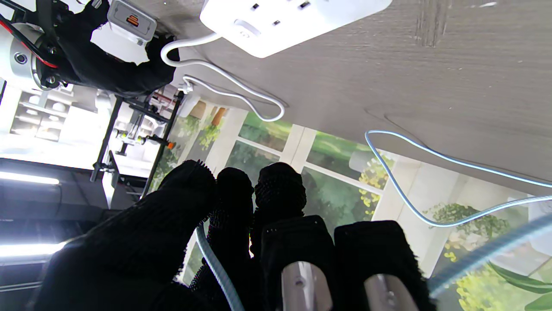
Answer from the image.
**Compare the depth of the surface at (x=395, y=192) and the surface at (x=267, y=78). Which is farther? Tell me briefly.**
The surface at (x=395, y=192) is the farther one.

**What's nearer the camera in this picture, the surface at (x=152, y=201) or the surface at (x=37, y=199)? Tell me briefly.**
the surface at (x=152, y=201)

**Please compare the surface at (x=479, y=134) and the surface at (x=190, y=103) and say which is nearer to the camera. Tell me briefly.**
The surface at (x=479, y=134) is closer.

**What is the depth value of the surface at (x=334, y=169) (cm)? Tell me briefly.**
About 57.6 cm.

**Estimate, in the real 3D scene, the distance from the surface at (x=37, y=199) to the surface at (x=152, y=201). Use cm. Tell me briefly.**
Roughly 290.8 cm in a straight line.

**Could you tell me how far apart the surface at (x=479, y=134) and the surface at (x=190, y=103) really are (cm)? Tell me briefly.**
101.8 cm

